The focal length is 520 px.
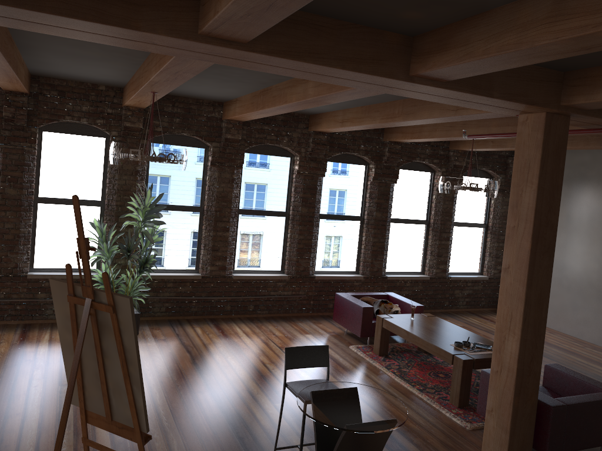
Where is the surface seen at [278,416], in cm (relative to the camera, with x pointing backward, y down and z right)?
(-512, 211, -22)

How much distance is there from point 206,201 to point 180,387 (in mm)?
3281

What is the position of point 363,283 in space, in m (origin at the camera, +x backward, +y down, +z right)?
(-9.34, 1.48, 1.11)

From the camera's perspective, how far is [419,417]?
5366 mm

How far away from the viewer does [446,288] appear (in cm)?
1012

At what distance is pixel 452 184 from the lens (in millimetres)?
7176

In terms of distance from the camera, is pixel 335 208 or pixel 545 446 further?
pixel 335 208

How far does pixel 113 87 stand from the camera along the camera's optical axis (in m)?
7.36

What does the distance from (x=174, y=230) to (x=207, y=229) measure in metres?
0.51

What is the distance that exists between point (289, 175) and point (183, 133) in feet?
6.37

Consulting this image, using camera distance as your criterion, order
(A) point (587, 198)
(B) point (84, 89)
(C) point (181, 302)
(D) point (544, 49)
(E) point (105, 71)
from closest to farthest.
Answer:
(D) point (544, 49), (E) point (105, 71), (B) point (84, 89), (C) point (181, 302), (A) point (587, 198)

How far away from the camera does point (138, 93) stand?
5.78 m

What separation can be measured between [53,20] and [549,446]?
4.93 meters

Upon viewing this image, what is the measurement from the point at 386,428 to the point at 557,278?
25.1ft

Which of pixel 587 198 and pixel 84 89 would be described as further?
pixel 587 198

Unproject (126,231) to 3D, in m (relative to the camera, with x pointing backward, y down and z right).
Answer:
(-7.63, 0.43, -2.56)

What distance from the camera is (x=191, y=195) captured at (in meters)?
8.17

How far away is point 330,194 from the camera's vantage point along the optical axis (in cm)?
915

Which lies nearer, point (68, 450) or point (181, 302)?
point (68, 450)

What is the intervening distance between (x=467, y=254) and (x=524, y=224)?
20.6 feet

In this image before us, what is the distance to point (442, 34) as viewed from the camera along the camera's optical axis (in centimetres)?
328

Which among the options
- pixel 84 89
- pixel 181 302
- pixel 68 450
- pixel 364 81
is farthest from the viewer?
pixel 181 302

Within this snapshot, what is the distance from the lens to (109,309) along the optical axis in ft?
10.3
